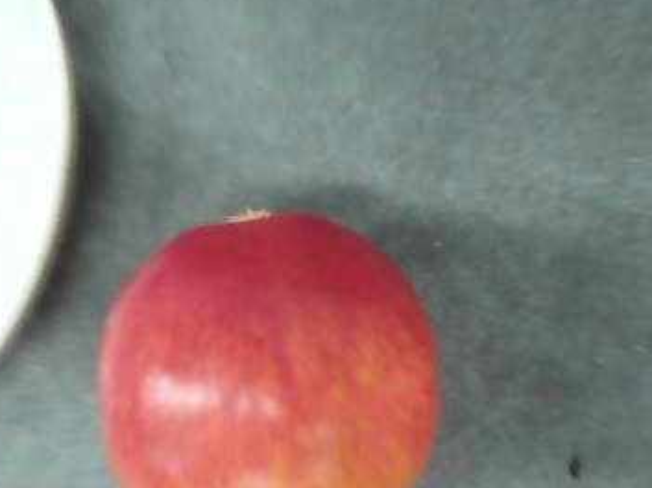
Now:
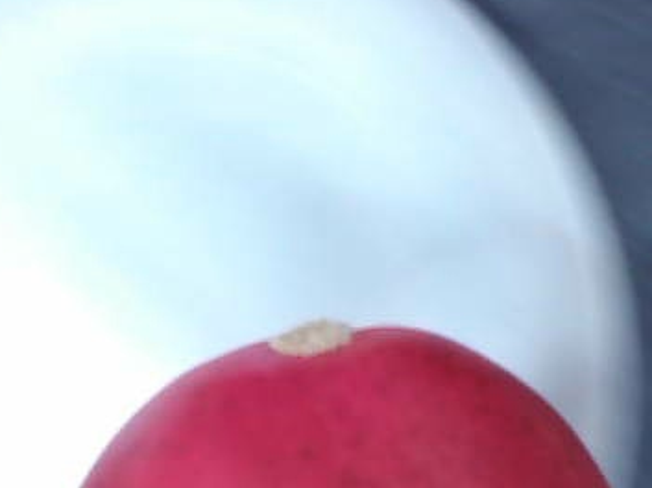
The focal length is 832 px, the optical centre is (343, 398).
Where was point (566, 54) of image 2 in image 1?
out of view
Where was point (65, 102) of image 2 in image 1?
out of view
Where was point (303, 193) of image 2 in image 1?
out of view
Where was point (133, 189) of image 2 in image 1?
out of view
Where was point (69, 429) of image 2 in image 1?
out of view
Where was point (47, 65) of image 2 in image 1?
out of view
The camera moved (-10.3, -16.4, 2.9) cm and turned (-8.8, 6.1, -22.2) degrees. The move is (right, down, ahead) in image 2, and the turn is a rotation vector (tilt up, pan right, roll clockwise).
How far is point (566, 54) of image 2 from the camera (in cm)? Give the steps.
Same point in image 1: out of view, so can't triangulate
Depth by eye ≈ 18.9 cm
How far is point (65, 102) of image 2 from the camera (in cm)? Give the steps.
Same point in image 1: out of view, so can't triangulate
Depth by eye ≈ 20.2 cm
